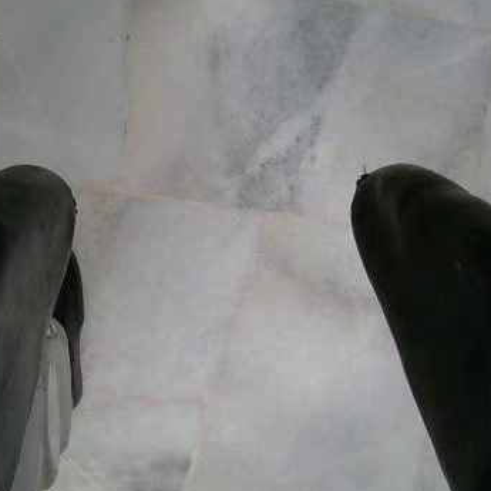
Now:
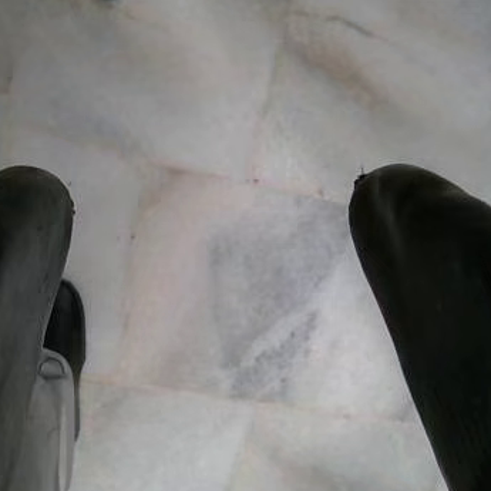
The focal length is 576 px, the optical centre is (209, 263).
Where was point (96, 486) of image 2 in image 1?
[103, 301]
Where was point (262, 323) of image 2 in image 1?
[265, 128]
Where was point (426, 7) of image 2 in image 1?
out of view
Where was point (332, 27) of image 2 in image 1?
out of view
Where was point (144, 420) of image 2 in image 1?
[149, 231]
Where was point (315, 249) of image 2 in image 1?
[316, 49]
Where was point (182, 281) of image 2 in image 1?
[181, 83]
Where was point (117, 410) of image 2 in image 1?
[121, 221]
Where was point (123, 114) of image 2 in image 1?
out of view
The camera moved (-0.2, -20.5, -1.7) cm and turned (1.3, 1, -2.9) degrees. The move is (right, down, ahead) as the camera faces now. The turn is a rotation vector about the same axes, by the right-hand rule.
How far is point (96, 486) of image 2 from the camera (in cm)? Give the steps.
Same point in image 1: (103, 301)
Lens distortion: small
With the camera's turn undone = (103, 301) rotated by (-1.3, -1, 2.9) degrees = (90, 309)
Disparity in y = 309 - 486 = -177 px
Pixels from centre = 309 - 263 = 46 px
Depth = (focal length * move down - pixels from centre * move ahead) / disparity = (576 * (-20.5) - 46 * (-1.7)) / (-177) = (-11808 - (-78.2)) / (-177) = -11729.8 / (-177) = 66.3 cm
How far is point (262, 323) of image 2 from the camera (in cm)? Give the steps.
Same point in image 1: (265, 128)
Lens distortion: small
With the camera's turn undone = (265, 128) rotated by (-1.3, -1, 2.9) degrees = (261, 145)
Disparity in y = 145 - 323 = -178 px
Pixels from centre = 145 - 263 = -118 px
Depth = (focal length * move down - pixels from centre * move ahead) / disparity = (576 * (-20.5) - (-118) * (-1.7)) / (-178) = (-11808 - 200.6) / (-178) = -12008.6 / (-178) = 67.5 cm
